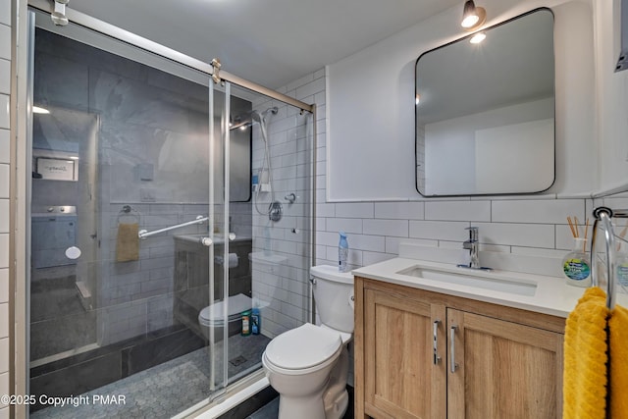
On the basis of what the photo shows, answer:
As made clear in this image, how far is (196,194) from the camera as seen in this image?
1.97m

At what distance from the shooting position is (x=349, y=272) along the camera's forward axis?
169 cm

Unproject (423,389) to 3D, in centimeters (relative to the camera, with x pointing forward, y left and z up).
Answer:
(103, -43, -70)

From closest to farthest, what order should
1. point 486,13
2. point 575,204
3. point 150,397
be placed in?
point 575,204, point 486,13, point 150,397

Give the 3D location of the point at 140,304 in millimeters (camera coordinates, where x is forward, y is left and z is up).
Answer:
(1917, 1254, -689)

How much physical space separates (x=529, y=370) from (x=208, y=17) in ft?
6.97

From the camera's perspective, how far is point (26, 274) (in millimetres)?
996

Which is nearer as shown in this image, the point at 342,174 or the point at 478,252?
the point at 478,252

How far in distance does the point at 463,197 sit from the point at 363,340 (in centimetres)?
87

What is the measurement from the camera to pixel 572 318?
455 millimetres

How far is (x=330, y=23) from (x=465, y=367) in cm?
179

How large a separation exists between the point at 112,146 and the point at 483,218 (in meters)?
2.26

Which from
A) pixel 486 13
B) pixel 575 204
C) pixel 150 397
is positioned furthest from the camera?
pixel 150 397

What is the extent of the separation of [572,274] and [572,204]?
0.31m

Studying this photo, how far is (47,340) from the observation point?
4.92ft

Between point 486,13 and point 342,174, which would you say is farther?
point 342,174

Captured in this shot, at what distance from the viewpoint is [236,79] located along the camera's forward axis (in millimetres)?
1696

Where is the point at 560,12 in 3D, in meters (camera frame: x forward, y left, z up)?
(1.14, -1.06, 0.85)

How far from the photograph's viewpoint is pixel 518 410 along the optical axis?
842 millimetres

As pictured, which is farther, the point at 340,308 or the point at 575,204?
the point at 340,308

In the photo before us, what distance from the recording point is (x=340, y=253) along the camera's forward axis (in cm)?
172

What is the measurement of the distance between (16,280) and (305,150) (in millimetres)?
1713

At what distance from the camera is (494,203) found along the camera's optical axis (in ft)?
4.21
